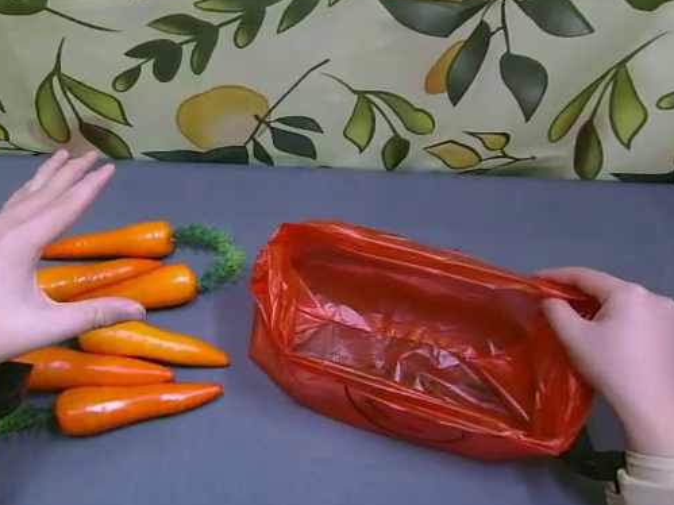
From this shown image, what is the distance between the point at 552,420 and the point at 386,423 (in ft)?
0.44

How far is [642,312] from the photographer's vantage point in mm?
533

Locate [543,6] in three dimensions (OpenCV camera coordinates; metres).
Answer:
(0.194, -0.260, 0.605)

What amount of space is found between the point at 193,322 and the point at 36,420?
0.573 feet

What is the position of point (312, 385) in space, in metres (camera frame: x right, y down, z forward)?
(-0.024, 0.133, 0.588)

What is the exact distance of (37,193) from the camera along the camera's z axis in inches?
16.85

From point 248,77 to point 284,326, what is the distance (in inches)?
11.68

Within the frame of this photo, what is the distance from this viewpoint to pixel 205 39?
0.58 metres

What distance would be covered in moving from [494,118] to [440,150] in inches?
3.25

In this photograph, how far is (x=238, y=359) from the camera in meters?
0.62

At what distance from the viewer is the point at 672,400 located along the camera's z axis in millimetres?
514

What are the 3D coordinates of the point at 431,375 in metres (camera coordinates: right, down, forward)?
(0.088, 0.129, 0.642)

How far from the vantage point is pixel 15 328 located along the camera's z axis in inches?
14.70

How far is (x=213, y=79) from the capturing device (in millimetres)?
639

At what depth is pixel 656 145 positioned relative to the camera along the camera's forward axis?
2.535 ft

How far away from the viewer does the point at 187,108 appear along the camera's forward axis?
0.68 m
